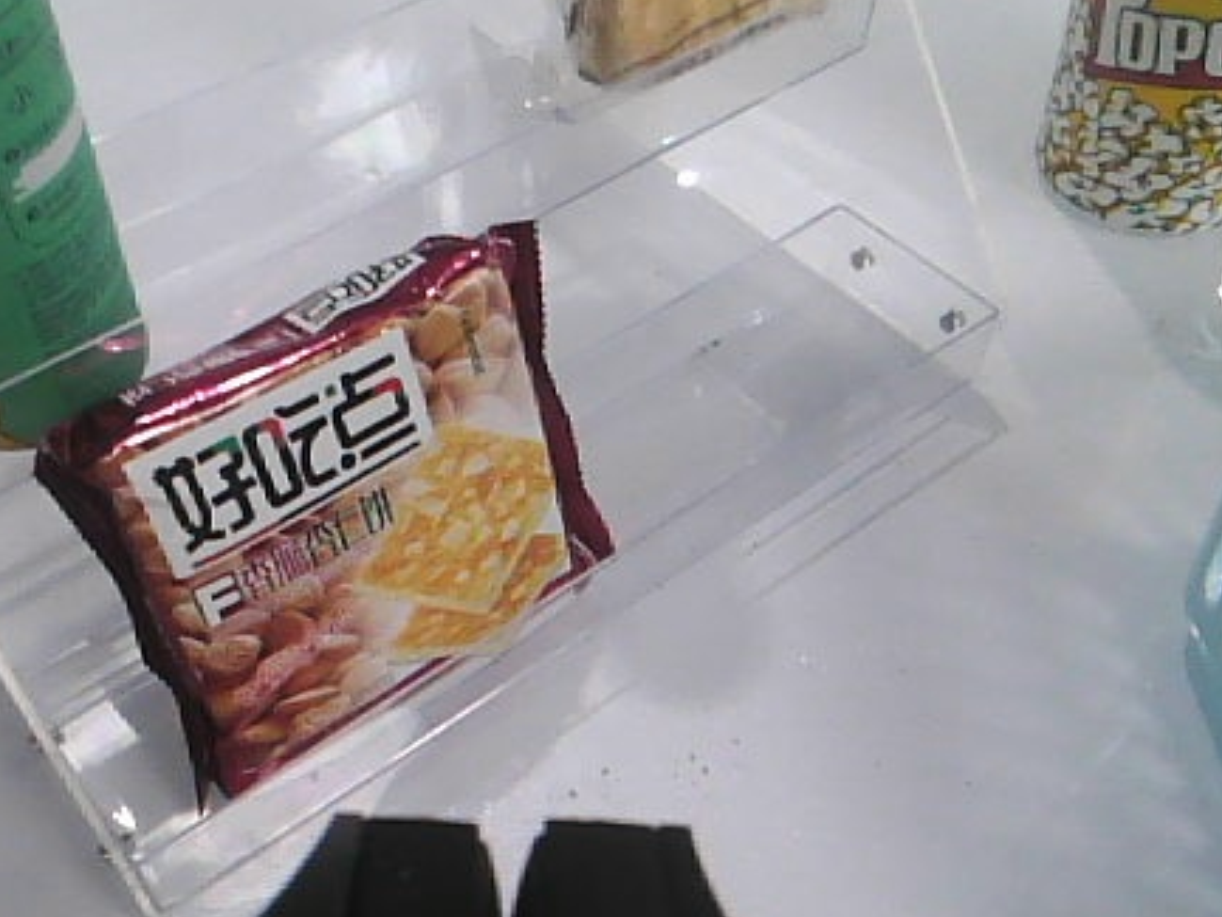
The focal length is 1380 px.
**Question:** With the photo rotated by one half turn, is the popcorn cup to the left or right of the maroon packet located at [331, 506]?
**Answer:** Left

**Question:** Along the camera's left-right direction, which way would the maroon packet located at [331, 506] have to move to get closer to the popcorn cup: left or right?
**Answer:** Right

